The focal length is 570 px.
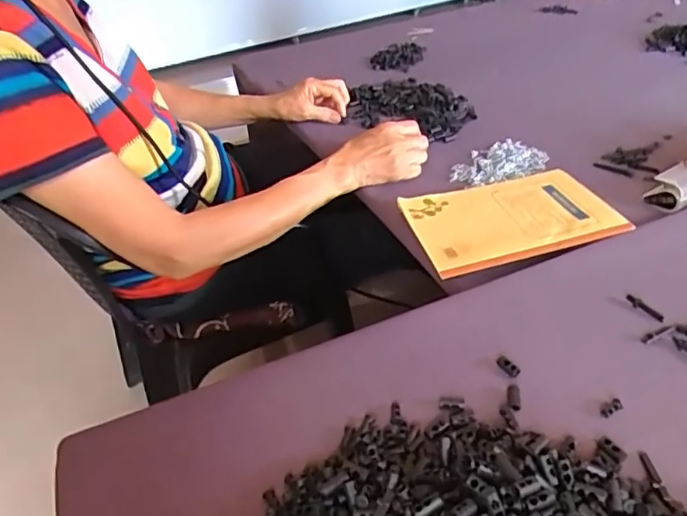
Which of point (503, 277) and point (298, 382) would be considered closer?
point (298, 382)

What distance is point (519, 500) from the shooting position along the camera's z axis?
325 millimetres

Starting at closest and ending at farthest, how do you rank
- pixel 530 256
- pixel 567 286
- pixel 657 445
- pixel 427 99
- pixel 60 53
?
1. pixel 657 445
2. pixel 567 286
3. pixel 530 256
4. pixel 60 53
5. pixel 427 99

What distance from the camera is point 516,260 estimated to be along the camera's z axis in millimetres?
559

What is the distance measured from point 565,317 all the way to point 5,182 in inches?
21.64

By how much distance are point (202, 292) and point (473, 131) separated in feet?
1.498

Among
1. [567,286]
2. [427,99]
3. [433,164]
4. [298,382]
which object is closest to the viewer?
[298,382]

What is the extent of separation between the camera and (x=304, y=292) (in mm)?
800

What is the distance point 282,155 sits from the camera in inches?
39.61

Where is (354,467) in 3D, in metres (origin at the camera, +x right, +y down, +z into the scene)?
(0.007, 0.134, 0.366)

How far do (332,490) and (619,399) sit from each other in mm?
221

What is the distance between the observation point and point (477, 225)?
61.8 cm

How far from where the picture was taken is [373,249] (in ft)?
2.735

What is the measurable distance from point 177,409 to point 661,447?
35.2 cm

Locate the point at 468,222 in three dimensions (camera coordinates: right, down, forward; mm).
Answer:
(138, -39, 625)

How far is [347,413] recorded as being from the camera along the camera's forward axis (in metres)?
0.423

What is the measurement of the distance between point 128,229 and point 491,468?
43.2 cm

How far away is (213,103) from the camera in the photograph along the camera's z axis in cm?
90.9

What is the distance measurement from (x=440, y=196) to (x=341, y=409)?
0.324m

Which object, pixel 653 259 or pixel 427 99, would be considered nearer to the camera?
pixel 653 259

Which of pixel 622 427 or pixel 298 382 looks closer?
pixel 622 427

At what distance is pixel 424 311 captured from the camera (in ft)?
1.623

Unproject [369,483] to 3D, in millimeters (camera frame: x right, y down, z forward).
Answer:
(16, 141, 358)
